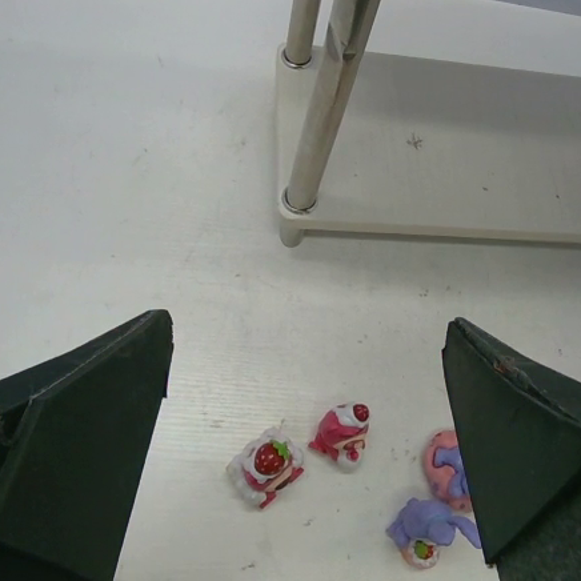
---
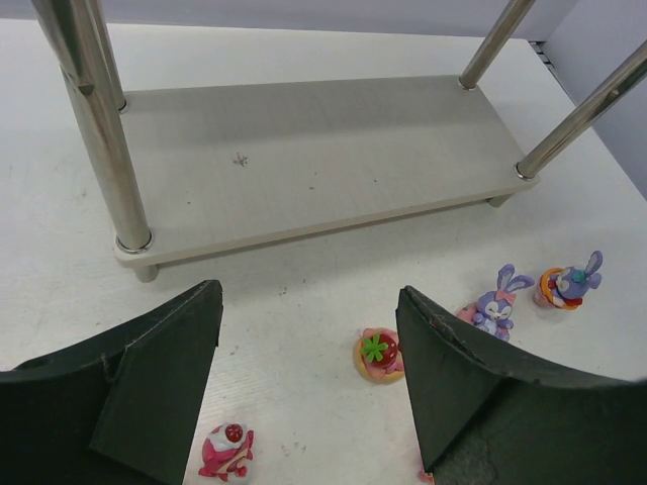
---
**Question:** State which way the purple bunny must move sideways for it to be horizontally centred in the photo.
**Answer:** Left

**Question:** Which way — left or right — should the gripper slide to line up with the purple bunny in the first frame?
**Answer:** Right

